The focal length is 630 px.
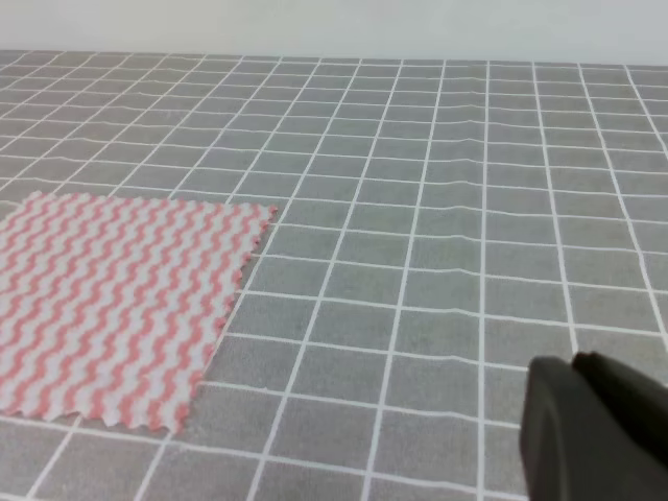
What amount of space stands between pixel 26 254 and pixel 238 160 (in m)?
0.187

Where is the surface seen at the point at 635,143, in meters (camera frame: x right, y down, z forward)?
(0.259, -0.104, 0.532)

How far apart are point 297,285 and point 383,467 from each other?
141 millimetres

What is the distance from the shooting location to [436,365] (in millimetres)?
329

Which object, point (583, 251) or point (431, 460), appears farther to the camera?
point (583, 251)

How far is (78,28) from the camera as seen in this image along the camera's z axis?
2.581ft

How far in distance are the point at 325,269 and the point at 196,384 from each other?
0.386 feet

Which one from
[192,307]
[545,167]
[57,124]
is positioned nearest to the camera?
[192,307]

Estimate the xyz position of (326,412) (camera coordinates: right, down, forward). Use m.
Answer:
(0.002, 0.069, 0.306)

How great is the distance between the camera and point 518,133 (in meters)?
0.558

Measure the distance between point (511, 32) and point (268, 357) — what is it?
528mm

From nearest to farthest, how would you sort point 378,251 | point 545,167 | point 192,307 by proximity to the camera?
point 192,307 → point 378,251 → point 545,167

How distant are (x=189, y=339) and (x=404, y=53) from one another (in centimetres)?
50.7

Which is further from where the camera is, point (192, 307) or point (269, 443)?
point (192, 307)

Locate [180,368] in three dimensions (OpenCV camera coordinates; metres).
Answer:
(-0.075, 0.053, 0.335)

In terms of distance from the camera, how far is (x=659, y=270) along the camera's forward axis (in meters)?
0.388

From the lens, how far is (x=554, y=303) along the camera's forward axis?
14.44 inches

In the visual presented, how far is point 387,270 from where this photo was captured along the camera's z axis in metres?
0.399

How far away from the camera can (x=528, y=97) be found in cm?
62.5

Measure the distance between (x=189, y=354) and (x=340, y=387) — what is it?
3.38 inches

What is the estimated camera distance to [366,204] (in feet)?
1.540

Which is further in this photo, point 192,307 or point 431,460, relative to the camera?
point 192,307

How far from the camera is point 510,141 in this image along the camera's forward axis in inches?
21.51
